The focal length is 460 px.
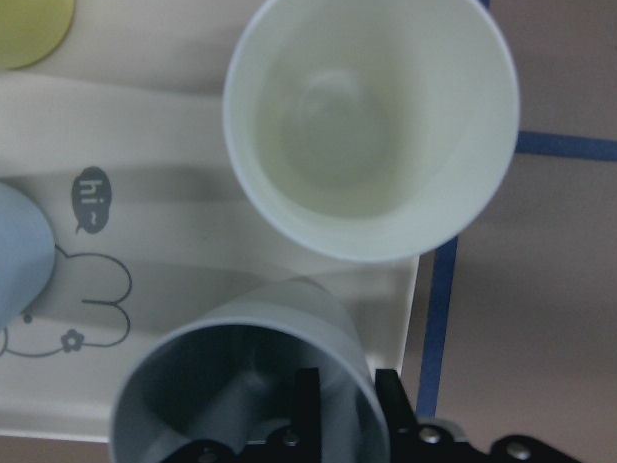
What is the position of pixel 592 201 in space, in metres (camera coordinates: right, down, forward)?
(0.131, -0.014, 0.212)

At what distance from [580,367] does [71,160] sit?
0.819 feet

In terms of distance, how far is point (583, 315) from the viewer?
219 millimetres

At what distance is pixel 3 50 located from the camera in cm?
15.2

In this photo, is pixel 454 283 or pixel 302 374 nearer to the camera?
pixel 302 374

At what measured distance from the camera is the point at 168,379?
0.547 feet

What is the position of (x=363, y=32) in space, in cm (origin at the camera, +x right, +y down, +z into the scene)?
(1.8, -6.4, 15.0)

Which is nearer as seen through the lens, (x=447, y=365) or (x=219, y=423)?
(x=219, y=423)

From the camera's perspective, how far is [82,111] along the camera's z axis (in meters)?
0.19

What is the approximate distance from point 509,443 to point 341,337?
58mm

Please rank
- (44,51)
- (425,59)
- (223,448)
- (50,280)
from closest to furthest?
(223,448), (425,59), (44,51), (50,280)

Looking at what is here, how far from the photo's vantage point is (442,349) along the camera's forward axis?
0.713 ft

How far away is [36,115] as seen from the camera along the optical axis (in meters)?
0.19

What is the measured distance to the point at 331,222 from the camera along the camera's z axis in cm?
15.2

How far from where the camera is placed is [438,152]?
15.5 cm

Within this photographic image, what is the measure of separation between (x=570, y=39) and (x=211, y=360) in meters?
0.21

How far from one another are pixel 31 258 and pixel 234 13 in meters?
0.12

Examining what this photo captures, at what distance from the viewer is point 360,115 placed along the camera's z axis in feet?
0.62

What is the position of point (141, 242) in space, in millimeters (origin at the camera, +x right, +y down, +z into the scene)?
(-71, 5, 198)

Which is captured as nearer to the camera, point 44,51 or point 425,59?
point 425,59

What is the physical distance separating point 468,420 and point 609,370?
74mm

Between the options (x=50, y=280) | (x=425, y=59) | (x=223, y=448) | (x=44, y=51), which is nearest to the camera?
(x=223, y=448)

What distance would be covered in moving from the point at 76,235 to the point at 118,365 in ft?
0.20
